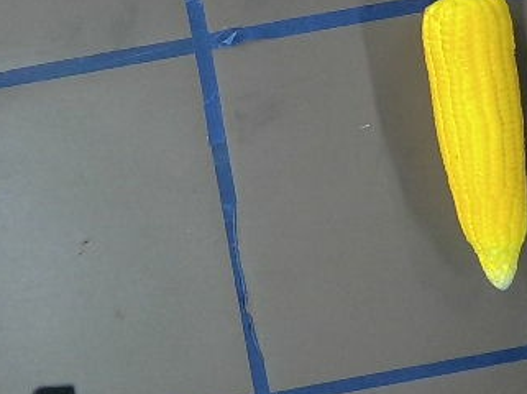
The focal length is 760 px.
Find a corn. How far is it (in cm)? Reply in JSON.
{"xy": [468, 40], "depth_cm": 42.3}
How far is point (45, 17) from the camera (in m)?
0.454
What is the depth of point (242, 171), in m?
0.479
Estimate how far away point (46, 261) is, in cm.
48.5
